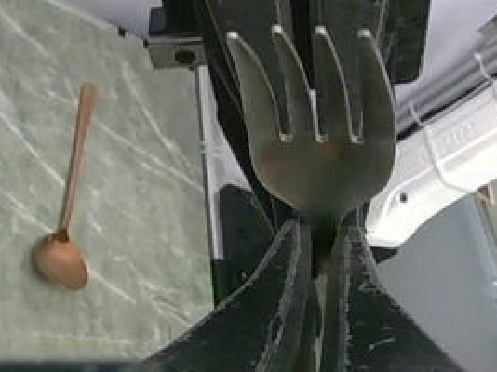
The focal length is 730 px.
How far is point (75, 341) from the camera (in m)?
0.496
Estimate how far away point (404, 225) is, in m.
0.550
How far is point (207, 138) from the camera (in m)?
0.716
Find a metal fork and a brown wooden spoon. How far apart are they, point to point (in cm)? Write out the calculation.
Metal fork: at (324, 168), depth: about 13.3 cm
Brown wooden spoon: at (58, 261), depth: about 50.2 cm
Difference in the image plane: about 21.3 cm
Depth difference = 50.2 - 13.3 = 36.9 cm
Straight-line distance = sqrt(difference in the image plane^2 + depth difference^2) = sqrt(21.3^2 + 36.9^2) = 42.6 cm
